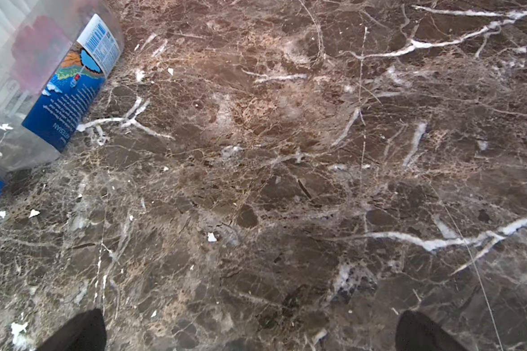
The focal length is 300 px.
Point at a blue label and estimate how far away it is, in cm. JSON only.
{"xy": [58, 111], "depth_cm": 23.9}
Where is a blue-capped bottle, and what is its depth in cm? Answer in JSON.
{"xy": [24, 104], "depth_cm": 22.0}
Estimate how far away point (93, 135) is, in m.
0.273
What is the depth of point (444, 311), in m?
0.197
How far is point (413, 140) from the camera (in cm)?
24.6
